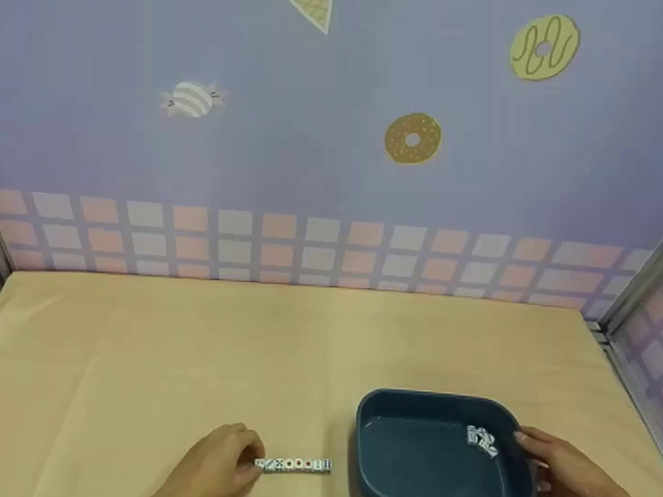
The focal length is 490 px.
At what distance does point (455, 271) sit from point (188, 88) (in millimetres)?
579

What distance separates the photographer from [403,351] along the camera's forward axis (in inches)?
34.30

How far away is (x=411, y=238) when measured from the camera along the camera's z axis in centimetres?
89.1

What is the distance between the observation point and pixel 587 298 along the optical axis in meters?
1.005

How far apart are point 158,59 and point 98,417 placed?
0.539 m

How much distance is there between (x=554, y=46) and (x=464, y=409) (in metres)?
0.555

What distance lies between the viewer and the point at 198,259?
2.986 ft

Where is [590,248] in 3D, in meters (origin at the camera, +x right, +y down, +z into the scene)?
(0.485, 0.001, 0.930)

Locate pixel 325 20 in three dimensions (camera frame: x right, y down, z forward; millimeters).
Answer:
(-8, -299, 643)

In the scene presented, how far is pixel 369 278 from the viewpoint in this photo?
0.951m

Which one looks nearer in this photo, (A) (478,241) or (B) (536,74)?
(B) (536,74)

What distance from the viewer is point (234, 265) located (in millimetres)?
922

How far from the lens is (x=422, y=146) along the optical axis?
76.7 cm

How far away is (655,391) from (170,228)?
0.944m

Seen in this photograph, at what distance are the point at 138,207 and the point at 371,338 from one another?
18.53 inches

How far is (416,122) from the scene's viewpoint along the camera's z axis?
0.743 meters

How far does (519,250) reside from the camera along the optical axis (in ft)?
3.004

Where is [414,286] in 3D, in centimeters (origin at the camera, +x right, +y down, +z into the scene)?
(16.4, 7.5, 96.9)

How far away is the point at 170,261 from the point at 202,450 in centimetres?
40.4
